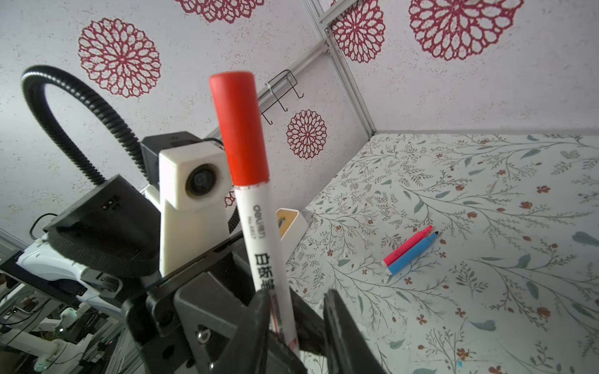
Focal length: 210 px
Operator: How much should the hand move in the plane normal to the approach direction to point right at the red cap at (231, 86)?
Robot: left by 21 millimetres, then up by 83 millimetres
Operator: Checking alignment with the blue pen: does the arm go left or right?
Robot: right
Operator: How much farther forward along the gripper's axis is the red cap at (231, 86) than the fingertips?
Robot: 16 millimetres
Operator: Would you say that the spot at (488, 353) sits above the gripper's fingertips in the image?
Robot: no
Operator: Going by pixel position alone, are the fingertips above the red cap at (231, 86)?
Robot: no
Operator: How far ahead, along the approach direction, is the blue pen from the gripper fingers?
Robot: 244 millimetres
